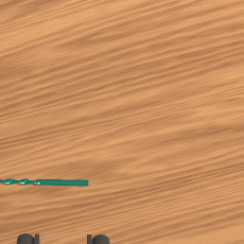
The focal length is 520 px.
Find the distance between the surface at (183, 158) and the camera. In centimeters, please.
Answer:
27.0 centimeters or so.
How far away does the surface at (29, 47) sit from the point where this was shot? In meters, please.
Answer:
Looks like 0.231 meters.
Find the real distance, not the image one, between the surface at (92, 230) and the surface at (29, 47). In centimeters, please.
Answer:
Roughly 11.1 centimeters in a straight line.
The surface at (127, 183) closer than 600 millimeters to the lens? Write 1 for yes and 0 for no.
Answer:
1
